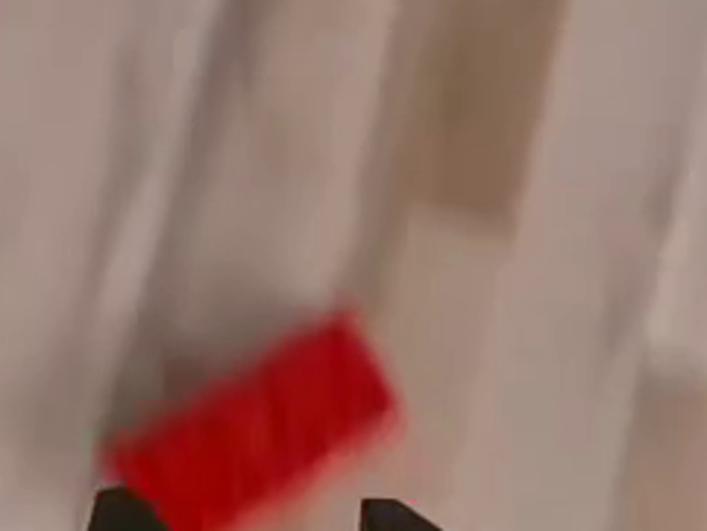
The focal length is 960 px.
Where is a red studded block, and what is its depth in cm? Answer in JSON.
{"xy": [239, 453], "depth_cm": 22.1}
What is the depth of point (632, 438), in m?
0.252
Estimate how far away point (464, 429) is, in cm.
24.2
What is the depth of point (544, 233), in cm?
24.9
